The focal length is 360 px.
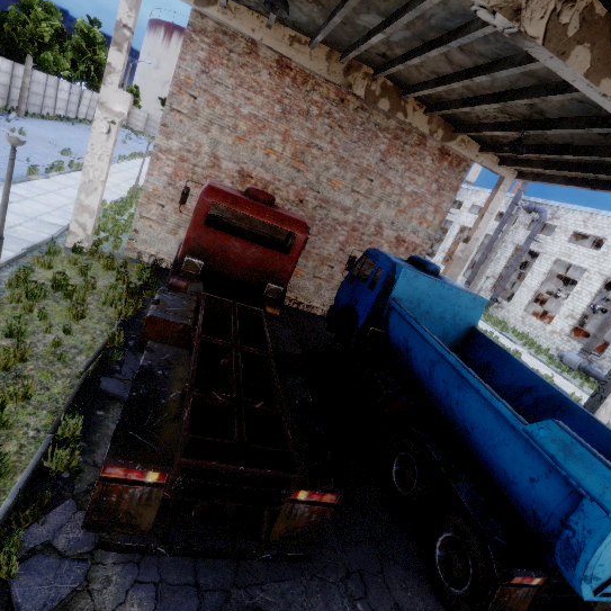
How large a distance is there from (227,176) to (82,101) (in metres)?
42.0

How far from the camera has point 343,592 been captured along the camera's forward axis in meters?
5.08

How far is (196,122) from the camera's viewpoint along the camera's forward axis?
36.0ft

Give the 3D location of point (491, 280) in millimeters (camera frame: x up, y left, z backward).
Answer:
(2567, -18555, -35659)

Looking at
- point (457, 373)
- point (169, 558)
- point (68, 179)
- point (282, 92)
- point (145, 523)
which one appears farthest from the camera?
point (68, 179)

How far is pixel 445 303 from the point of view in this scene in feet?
30.3

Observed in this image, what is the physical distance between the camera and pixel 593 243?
138ft

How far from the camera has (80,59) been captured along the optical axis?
4421 centimetres

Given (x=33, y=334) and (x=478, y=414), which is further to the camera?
(x=33, y=334)

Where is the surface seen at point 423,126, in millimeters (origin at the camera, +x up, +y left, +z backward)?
(5974, -3940, -11659)

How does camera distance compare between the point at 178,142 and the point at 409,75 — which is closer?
the point at 409,75

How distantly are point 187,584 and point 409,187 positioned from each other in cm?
1284

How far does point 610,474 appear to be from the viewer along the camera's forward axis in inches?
154

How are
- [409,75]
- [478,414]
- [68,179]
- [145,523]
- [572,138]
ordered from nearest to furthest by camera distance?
[145,523] → [478,414] → [572,138] → [409,75] → [68,179]

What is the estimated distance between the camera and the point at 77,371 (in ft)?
21.3

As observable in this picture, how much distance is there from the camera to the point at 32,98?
31.0 m

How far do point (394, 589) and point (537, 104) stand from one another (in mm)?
10011

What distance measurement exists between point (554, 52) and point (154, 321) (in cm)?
752

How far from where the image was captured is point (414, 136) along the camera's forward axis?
12479mm

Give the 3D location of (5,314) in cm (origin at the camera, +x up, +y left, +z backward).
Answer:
(-16, 599, -726)

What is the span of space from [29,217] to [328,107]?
10.5 meters

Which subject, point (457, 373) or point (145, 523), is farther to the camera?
point (457, 373)

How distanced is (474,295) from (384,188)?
5652 millimetres
